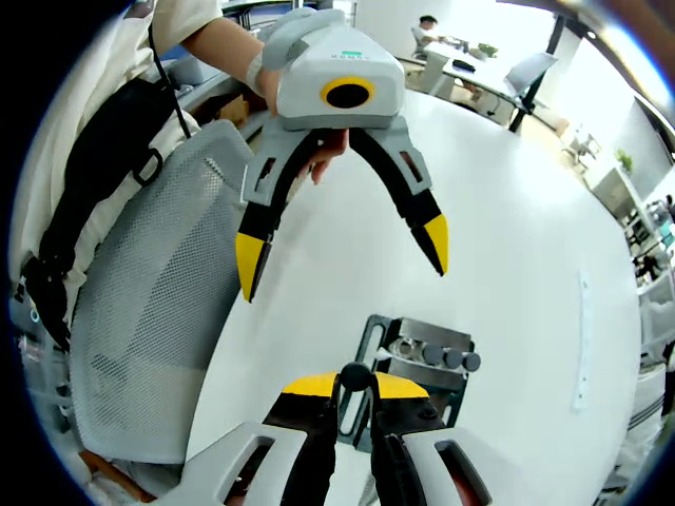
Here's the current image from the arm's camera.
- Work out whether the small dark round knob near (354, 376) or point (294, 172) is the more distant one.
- point (294, 172)
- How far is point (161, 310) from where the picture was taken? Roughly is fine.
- 20 cm
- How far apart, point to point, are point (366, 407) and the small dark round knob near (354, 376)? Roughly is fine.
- 12 cm
